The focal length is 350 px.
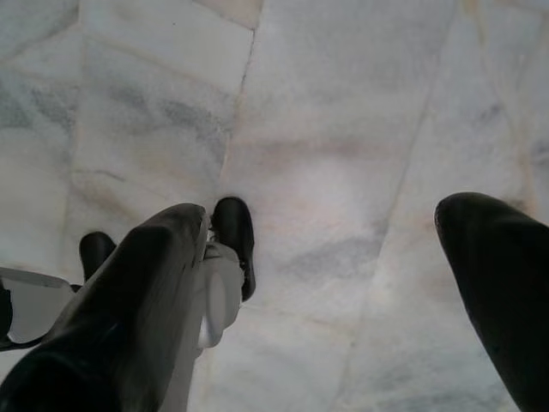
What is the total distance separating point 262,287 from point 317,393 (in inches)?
9.58

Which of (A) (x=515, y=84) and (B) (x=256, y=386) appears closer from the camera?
(A) (x=515, y=84)

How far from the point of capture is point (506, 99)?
0.61 m

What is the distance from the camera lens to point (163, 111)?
0.62m

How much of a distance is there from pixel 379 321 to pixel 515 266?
2.136ft

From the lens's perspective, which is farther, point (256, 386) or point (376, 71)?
point (256, 386)

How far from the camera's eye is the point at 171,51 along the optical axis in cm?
60.3

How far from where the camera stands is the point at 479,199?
8.9cm

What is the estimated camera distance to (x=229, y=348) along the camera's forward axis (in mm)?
679

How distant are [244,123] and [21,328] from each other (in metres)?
0.43

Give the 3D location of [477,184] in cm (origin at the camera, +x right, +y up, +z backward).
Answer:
(36.7, 3.6, -62.8)

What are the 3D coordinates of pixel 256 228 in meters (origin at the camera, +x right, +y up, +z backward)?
(-0.032, -0.045, -0.642)

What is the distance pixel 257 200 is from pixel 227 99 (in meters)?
0.18

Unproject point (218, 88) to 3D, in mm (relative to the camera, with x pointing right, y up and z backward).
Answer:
(-98, 202, -609)

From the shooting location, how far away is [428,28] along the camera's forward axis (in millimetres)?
590

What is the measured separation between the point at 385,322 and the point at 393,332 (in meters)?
0.03

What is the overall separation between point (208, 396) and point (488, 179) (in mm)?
676

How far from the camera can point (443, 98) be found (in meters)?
0.61

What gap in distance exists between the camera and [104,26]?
60.1 centimetres

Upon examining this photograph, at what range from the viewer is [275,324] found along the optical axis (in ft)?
2.19
